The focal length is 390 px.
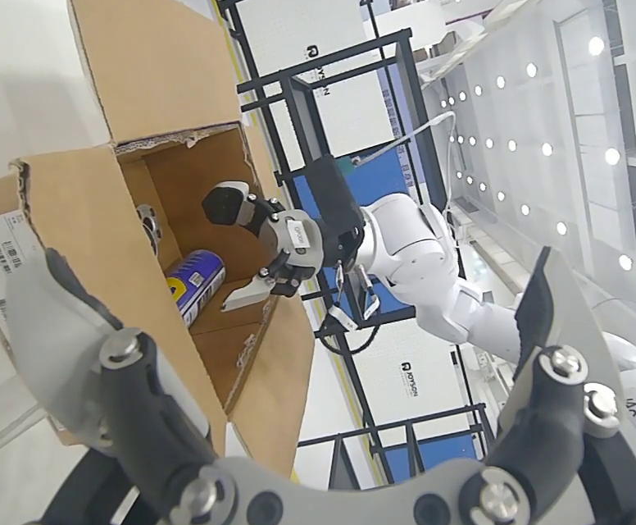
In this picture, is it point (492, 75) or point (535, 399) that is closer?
point (535, 399)

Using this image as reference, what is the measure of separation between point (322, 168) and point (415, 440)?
68.36 inches

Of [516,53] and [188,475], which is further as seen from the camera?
[516,53]

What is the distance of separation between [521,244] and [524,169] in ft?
3.987

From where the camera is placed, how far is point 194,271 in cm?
54.1

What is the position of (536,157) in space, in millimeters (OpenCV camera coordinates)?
(3108, -1492, 5232)

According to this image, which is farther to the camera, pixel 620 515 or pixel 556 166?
pixel 556 166

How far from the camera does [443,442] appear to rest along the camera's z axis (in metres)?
3.851

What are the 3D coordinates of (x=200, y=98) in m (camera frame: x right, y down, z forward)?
(-0.122, -0.170, 0.403)

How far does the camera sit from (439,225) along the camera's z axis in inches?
19.21

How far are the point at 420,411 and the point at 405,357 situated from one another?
1.986 ft

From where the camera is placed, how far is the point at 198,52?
1.340 feet

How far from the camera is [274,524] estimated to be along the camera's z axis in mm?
57

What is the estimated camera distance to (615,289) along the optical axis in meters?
4.617

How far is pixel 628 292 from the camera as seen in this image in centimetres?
446.0

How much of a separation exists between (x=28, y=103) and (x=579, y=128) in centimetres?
544.6

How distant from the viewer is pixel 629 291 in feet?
14.549
